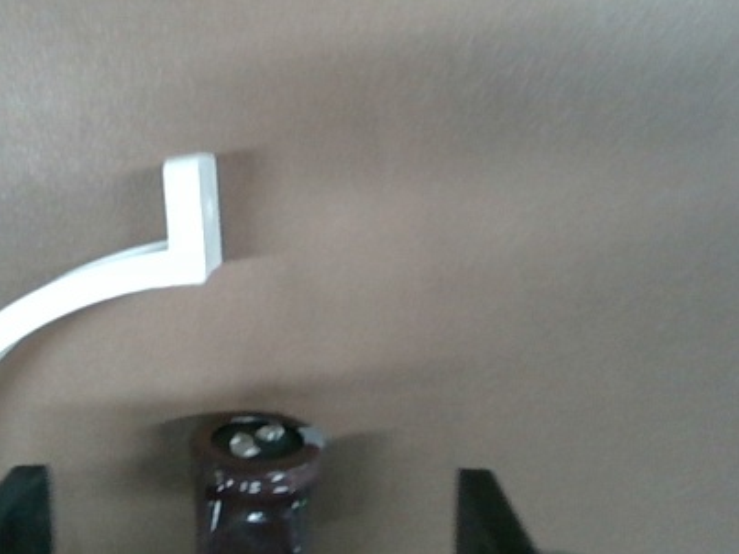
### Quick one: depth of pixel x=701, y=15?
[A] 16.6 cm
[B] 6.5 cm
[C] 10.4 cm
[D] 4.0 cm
A

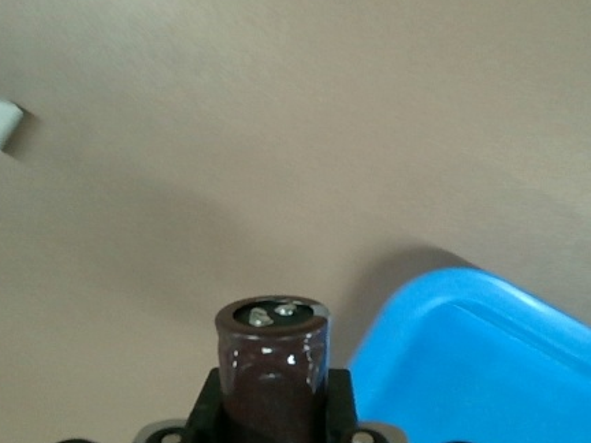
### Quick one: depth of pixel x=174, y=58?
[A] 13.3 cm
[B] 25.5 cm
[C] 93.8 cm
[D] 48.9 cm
B

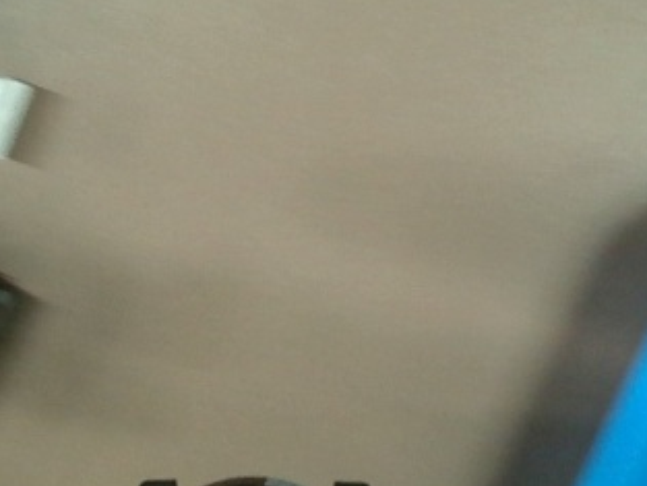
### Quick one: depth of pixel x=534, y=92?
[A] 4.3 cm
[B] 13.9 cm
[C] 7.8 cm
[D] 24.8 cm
D

